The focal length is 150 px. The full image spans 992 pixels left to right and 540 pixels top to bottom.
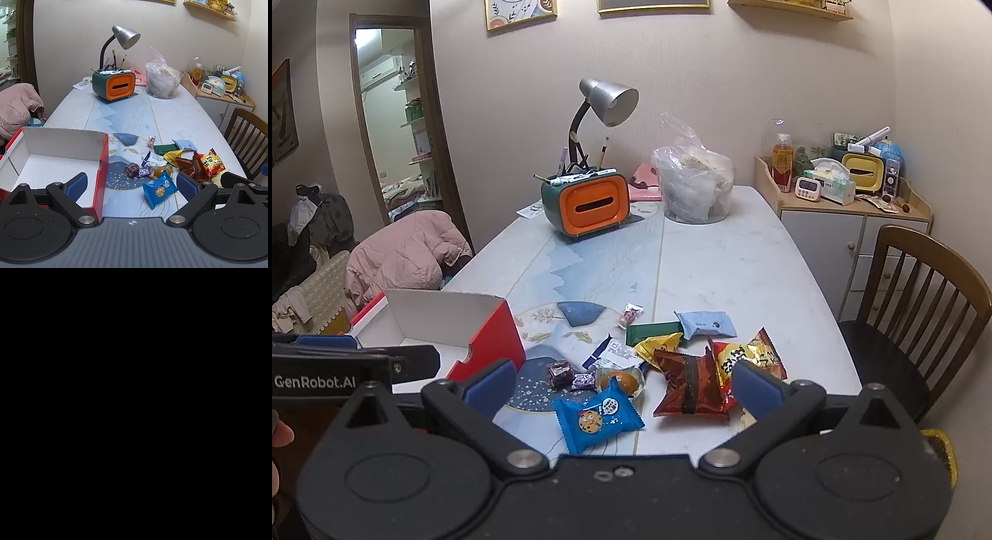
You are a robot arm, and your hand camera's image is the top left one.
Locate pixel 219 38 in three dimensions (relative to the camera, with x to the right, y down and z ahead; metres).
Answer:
(0.724, -0.809, 0.969)

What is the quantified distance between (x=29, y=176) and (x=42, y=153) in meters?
0.093

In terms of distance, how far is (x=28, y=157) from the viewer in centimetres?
42.4

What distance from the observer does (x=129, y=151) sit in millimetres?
509

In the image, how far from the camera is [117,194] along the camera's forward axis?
14.74 inches

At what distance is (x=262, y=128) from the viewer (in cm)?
78.5

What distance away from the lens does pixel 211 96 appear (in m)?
0.957

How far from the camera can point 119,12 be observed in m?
0.873

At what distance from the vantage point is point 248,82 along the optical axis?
1037 millimetres

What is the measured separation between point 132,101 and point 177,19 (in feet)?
2.597

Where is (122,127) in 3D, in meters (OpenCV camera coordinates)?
(-0.048, -0.025, 0.608)

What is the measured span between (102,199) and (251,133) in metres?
1.084

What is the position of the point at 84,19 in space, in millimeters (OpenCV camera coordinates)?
(-365, -866, 885)

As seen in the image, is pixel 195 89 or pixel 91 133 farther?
pixel 195 89

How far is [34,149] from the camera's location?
0.429 m

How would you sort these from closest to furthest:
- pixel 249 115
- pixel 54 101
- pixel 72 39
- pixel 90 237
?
pixel 90 237 < pixel 249 115 < pixel 72 39 < pixel 54 101

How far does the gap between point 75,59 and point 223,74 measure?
47.77 inches

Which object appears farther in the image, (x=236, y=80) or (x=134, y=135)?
(x=236, y=80)

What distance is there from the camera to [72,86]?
1208 millimetres

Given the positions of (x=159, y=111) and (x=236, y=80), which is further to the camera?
(x=236, y=80)

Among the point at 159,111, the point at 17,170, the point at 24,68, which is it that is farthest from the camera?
the point at 24,68

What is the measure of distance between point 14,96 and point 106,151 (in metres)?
0.965

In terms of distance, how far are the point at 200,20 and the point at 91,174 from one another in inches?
51.21
